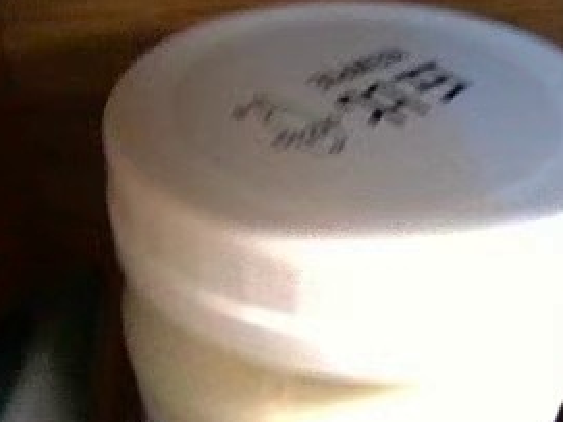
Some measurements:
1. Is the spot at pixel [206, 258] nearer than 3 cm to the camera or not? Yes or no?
No
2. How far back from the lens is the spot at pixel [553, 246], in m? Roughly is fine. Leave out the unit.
0.07
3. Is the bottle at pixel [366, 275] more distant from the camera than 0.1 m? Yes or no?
No
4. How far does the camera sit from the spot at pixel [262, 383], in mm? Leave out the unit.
73
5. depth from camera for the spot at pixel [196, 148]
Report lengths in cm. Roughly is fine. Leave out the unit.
7
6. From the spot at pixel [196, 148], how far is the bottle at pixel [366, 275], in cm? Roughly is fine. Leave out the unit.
2
